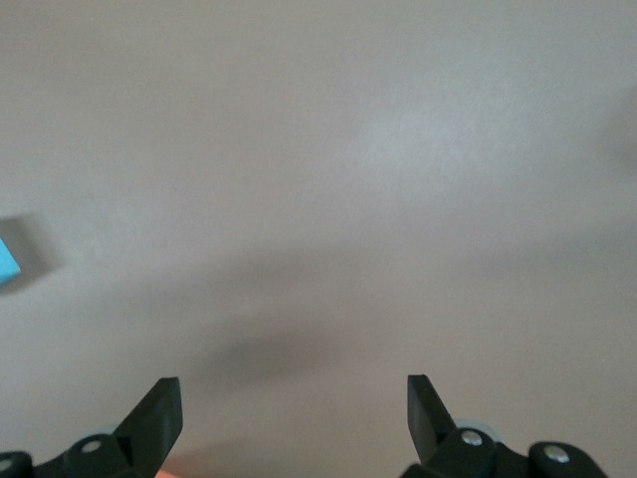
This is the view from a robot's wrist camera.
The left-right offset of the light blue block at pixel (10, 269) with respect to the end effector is 29.3 centimetres to the left.
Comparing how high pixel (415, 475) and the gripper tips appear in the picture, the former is lower.
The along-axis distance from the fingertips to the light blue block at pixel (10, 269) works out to 21.7 centimetres.
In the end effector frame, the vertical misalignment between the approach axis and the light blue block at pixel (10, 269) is 0.7 centimetres up.
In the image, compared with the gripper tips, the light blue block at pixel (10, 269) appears higher.
